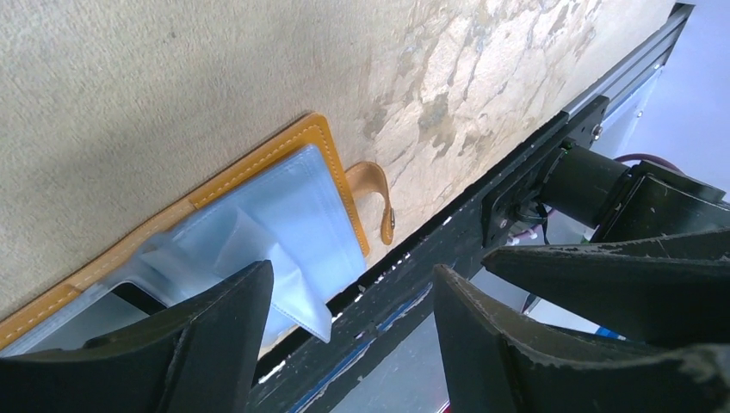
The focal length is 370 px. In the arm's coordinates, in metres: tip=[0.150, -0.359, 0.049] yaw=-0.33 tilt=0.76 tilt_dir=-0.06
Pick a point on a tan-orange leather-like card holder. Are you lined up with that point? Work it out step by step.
Tan-orange leather-like card holder: pixel (363, 181)
Where the gripper would land, going straight down: (305, 231)
Gap right in the image ≈ 0.041 m
Gap up in the image ≈ 0.007 m
Image right, in the arm's axes = (cos(yaw), sin(yaw)) = (cos(-0.33), sin(-0.33)) = (0.946, -0.324)
Image up, in the arm's axes = (-sin(yaw), cos(yaw)) = (0.324, 0.946)
Move = gap right × image right + gap up × image up = 0.041 × (0.946, -0.324) + 0.007 × (0.324, 0.946) = (0.041, -0.007) m
Goal = tip + move = (0.150, -0.359) + (0.041, -0.007) = (0.191, -0.366) m
Length of the move = √(0.041² + (-0.007)²) = 0.042 m
Lined up (within 0.02 m)? 0.042 ≥ 0.02, so no
